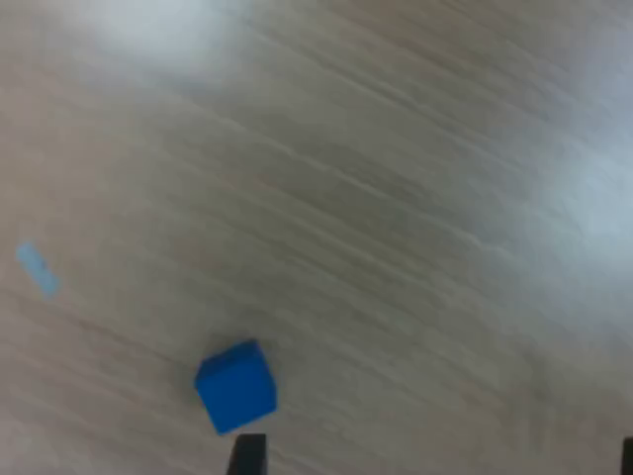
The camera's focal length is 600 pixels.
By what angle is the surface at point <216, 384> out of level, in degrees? 1
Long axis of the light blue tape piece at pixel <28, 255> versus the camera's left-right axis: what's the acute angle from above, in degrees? 58
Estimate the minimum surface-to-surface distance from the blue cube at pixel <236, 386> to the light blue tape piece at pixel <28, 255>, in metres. 0.068
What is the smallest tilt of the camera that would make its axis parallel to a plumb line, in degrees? 9
